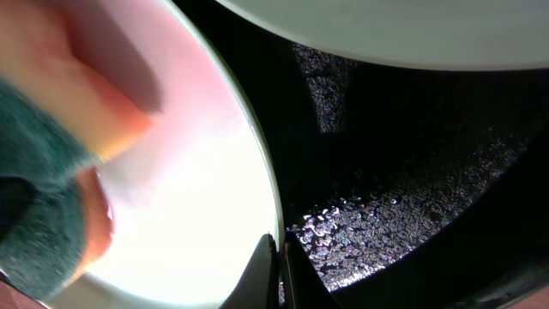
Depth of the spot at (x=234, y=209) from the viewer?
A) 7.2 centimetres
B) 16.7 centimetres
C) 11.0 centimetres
C) 11.0 centimetres

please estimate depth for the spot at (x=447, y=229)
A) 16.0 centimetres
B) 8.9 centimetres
B) 8.9 centimetres

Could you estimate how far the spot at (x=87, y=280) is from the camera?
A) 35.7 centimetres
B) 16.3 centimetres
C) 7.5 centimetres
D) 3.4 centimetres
B) 16.3 centimetres

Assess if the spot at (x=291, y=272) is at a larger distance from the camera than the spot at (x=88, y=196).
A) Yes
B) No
B) No

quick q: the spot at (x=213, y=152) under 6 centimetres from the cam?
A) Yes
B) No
B) No

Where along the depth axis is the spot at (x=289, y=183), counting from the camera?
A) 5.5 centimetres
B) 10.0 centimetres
B) 10.0 centimetres

